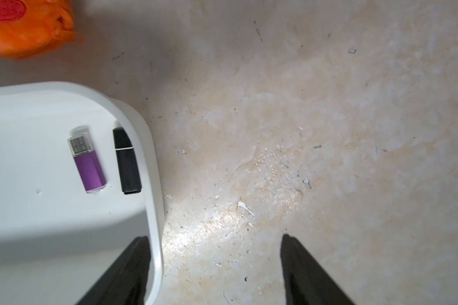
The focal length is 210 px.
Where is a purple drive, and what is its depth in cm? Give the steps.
Pixel: (80, 142)
Edges: (77, 135), (97, 192)
Size in pixels = sqrt((97 - 77)**2 + (192 - 135)**2) = 60 px
True size ~ 5.1 cm
Distance from the camera = focal length * true size / size in pixels = 210 * 5.1 / 60 = 17.9 cm
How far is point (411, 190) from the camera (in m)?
0.208
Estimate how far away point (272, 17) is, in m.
0.181
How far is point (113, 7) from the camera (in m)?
0.176
